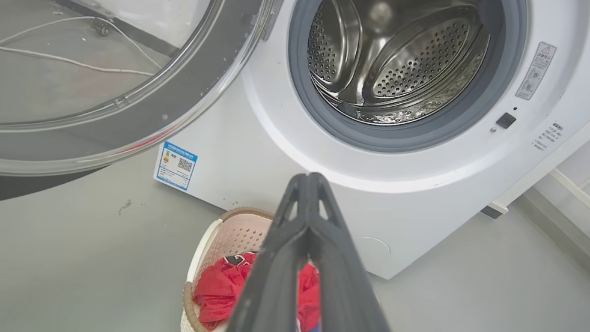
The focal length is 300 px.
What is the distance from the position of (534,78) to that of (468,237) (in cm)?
84.2

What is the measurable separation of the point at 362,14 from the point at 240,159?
498mm

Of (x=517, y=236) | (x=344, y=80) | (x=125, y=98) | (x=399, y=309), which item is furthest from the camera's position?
(x=517, y=236)

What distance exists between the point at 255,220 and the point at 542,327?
1.034 m

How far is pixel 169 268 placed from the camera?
56.5 cm

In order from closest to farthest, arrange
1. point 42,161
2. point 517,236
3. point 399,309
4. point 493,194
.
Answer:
point 42,161
point 493,194
point 399,309
point 517,236

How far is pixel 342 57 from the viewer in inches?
31.87

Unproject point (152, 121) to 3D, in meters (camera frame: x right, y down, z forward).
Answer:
(-0.145, -0.045, 0.308)

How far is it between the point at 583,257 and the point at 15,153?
7.039 feet

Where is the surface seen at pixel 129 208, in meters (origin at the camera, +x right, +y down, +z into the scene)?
(-0.339, 0.088, 0.620)

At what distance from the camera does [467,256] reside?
3.257ft

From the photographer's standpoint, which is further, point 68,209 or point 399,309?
point 399,309

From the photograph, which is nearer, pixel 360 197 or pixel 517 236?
pixel 360 197

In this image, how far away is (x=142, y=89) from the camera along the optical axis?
0.314m

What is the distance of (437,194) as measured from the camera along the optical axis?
0.542 meters

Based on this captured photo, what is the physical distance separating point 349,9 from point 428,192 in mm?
505

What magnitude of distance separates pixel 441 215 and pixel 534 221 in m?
1.309

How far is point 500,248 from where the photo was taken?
3.675 ft

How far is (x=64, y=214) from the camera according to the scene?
56.0 centimetres

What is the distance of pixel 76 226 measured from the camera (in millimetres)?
553

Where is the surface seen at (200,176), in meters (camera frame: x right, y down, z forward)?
(-0.196, 0.022, 0.622)

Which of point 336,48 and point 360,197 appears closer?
point 360,197

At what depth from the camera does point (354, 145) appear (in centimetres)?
53.4
